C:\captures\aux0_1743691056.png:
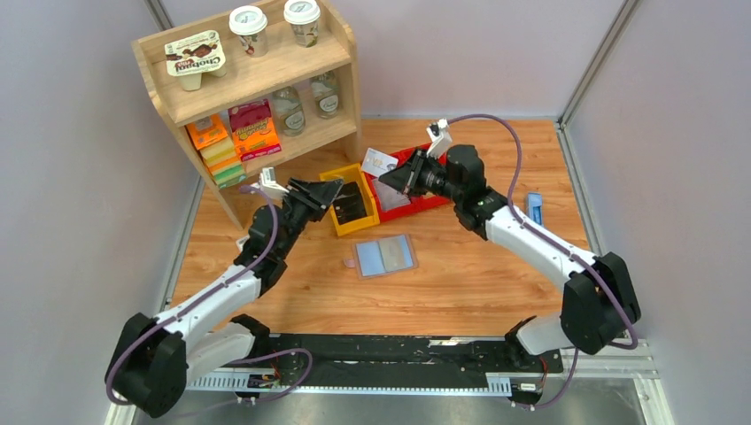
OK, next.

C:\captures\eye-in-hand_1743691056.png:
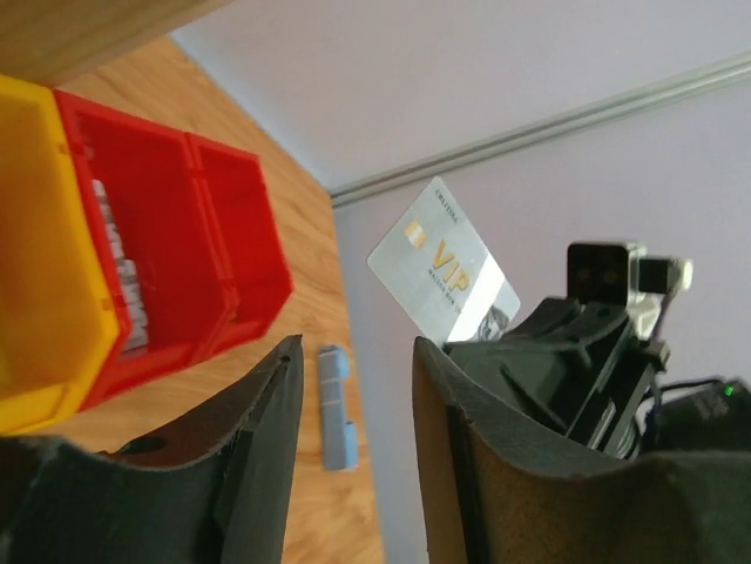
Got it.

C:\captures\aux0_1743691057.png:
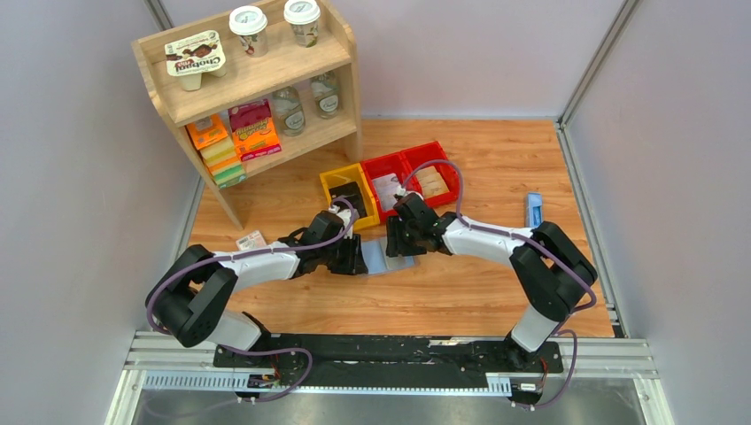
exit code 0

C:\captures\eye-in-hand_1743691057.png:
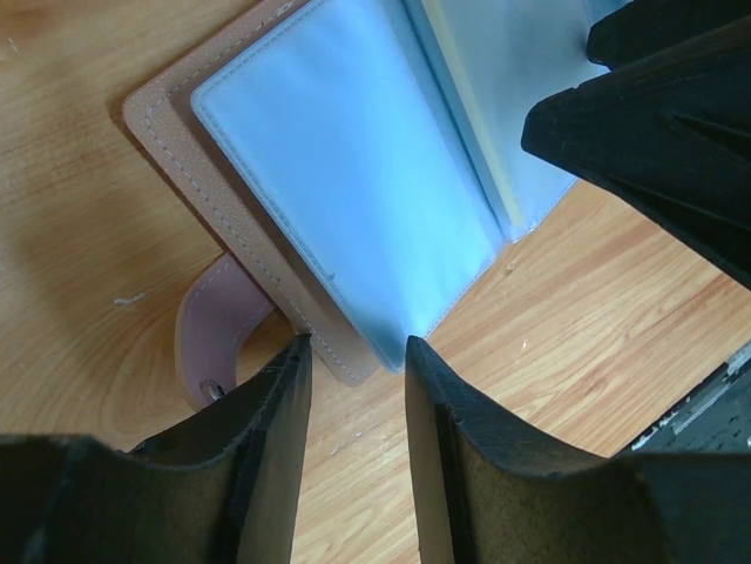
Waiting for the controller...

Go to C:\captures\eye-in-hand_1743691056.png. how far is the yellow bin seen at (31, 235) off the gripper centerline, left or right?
Left 18.0 cm
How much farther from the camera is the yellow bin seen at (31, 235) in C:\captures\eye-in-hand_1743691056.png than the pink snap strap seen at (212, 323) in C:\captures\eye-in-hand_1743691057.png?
14.2 cm
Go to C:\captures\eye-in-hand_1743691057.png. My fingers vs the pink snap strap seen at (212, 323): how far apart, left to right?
Left 3.8 cm
